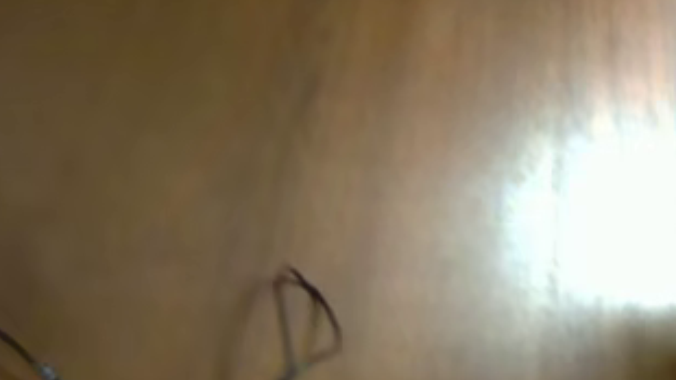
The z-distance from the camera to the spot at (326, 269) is 0.474 metres.
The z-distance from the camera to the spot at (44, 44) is 0.516 metres.
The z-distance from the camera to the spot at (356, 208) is 0.496 metres.
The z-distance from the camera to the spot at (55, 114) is 0.494 metres.
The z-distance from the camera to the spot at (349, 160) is 0.512 metres.
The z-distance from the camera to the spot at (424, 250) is 0.490 metres.
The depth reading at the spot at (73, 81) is 0.506 metres.
